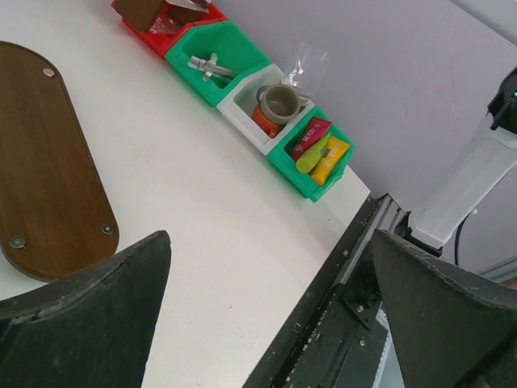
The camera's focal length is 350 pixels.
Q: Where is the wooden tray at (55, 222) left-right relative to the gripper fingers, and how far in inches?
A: Relative to the jaws, the side-to-side position of the wooden tray at (55, 222) is 8.3 inches to the left.
